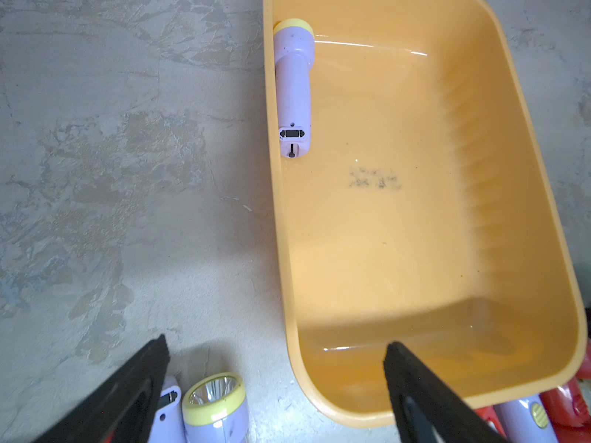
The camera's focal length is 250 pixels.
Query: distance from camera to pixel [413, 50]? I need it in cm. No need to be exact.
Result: 31 cm.
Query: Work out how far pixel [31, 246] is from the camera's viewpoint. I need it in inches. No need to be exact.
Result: 7 in.
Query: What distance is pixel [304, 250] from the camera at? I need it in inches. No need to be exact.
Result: 9 in.
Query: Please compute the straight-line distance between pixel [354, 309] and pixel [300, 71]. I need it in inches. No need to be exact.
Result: 9 in.
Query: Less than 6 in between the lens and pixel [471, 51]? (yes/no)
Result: No.
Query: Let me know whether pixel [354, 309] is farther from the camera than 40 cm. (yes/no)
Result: No.
